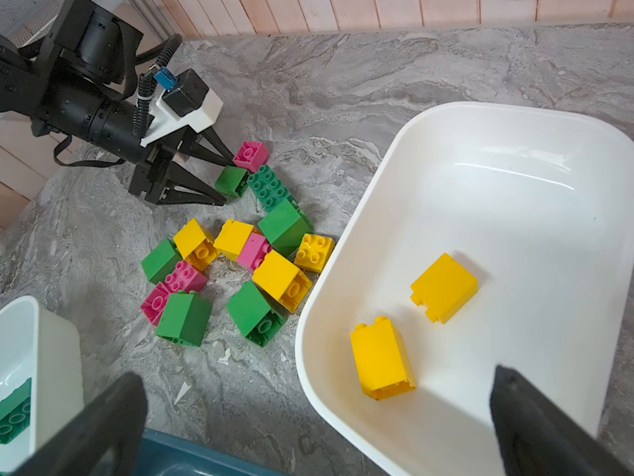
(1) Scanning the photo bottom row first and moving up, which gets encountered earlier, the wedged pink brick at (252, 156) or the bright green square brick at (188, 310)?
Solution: The bright green square brick.
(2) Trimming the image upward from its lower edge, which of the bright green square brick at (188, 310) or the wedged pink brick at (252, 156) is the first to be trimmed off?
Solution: The bright green square brick.
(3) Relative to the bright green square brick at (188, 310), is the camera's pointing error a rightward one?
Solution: Yes.
